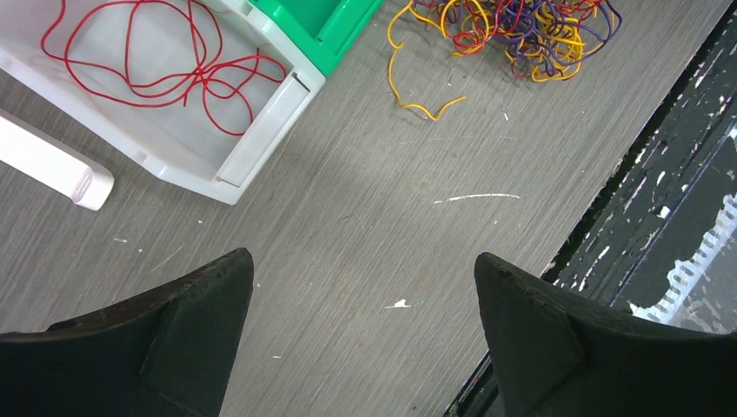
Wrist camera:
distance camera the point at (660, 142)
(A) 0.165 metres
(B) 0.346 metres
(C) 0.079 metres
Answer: B
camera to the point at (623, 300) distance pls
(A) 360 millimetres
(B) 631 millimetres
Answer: A
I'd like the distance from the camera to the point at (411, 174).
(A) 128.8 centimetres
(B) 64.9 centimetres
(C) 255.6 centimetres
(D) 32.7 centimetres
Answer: D
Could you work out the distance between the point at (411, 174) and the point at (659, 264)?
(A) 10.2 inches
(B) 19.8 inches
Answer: A
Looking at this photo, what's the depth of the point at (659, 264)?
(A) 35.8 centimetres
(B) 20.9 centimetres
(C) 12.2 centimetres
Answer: A
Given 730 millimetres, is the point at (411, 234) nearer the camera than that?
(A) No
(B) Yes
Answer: B
